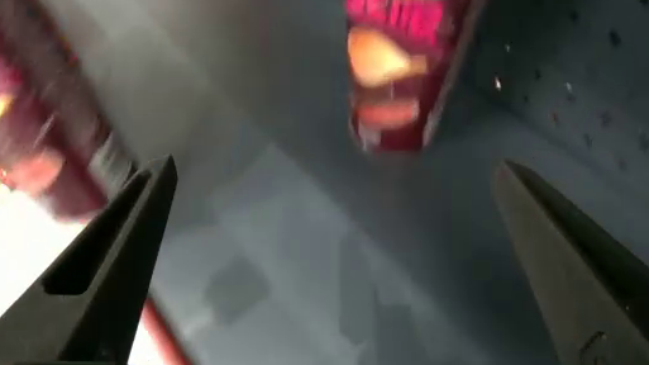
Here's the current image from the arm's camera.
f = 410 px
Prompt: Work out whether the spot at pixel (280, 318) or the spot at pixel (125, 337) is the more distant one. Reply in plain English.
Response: The spot at pixel (280, 318) is farther.

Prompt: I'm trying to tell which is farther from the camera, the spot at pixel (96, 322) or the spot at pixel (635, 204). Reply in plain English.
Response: The spot at pixel (635, 204) sits farther back.

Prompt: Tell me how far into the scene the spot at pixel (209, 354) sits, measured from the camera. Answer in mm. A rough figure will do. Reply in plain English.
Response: The depth is 271 millimetres.

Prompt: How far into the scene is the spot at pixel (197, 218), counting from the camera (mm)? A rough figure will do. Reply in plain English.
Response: Looks like 316 millimetres.

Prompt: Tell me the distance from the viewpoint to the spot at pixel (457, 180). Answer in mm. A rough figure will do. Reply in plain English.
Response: Maybe 319 millimetres.

